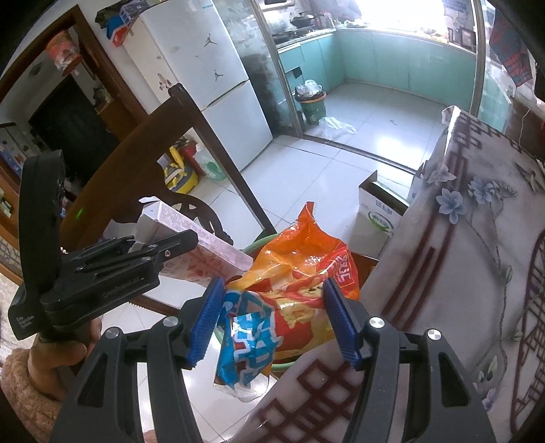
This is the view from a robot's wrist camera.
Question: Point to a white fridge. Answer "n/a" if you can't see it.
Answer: (211, 89)

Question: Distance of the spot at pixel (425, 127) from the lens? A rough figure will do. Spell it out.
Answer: one thousand two hundred ninety-five millimetres

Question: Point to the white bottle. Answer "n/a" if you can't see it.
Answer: n/a

